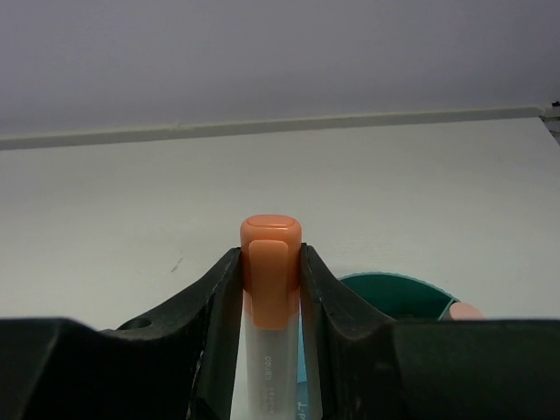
From the viewpoint of this photo, pixel <106, 283> is 13.8 inches away.
From the viewpoint of this photo, pixel <144, 245> is 14.8 inches away.
From the viewpoint of this photo, pixel <212, 407> is 3.2 inches away.
From the viewpoint of this photo, pixel <127, 171> is 17.4 inches away.
From the viewpoint of this photo, pixel <120, 67> is 17.1 inches away.
From the viewpoint of this photo, pixel <47, 145> is 19.3 inches away.
The distance of pixel <212, 407> from pixel <144, 245> is about 12.6 inches.
The range from the camera to pixel <288, 324> is 5.9 inches.
